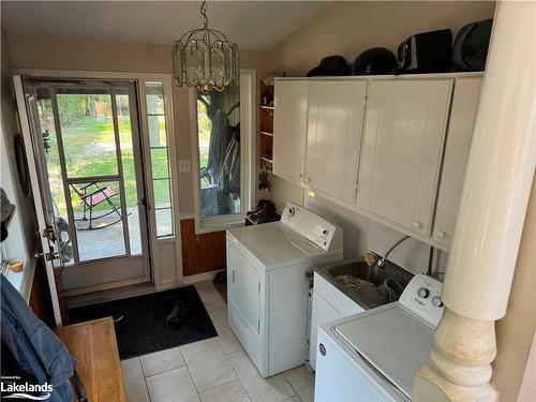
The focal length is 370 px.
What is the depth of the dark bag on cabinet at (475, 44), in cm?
158.8
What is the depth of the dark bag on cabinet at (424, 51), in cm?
175.6
